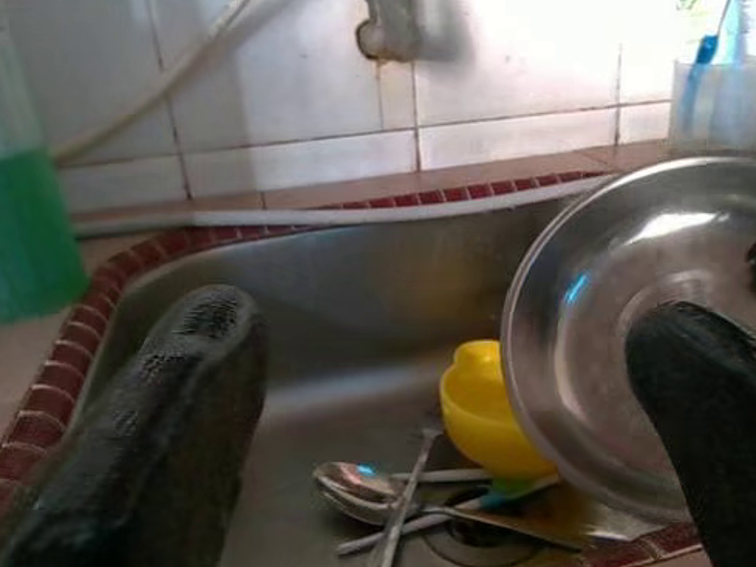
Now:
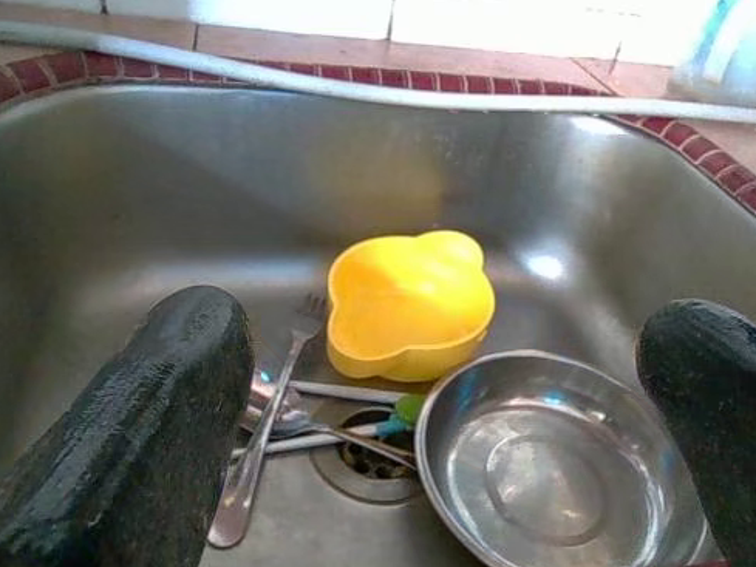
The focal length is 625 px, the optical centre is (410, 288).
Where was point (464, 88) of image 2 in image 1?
[491, 193]
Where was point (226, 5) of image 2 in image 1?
[284, 172]
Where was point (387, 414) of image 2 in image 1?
[485, 490]
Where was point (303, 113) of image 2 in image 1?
[361, 241]
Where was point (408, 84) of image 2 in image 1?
[443, 199]
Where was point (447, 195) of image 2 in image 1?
[495, 287]
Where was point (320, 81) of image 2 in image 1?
[370, 211]
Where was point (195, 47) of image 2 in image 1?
[265, 207]
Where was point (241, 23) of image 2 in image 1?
[298, 184]
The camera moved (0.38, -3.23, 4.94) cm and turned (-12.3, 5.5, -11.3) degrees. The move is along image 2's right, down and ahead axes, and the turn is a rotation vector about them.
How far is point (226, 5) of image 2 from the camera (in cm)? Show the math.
In image 1: (284, 172)
Lens distortion: small
With the camera's turn undone = (284, 172) rotated by (12.3, -5.5, 11.3) degrees = (251, -11)
Parallax in x = 251 - 226 = 25 px
Pixels from centre = 251 - 410 = -159 px
Depth = (focal length · move right - pixels from centre · move ahead) / parallax = (625 · 0.38 - (-159) · 4.94) / 25 = (237.5 - (-785.46)) / 25 = 1022.96 / 25 = 40.9 cm
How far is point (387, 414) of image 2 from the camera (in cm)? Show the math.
In image 1: (485, 490)
Lens distortion: small
With the camera's turn undone = (485, 490) rotated by (12.3, -5.5, 11.3) degrees = (397, 354)
Parallax in y = 354 - 414 = -60 px
Pixels from centre = 354 - 288 = 66 px
Depth = (focal length · move down - pixels from centre · move ahead) / parallax = (625 · (-3.23) - 66 · 4.94) / (-60) = (-2018.75 - 326.04) / (-60) = -2344.79 / (-60) = 39.1 cm
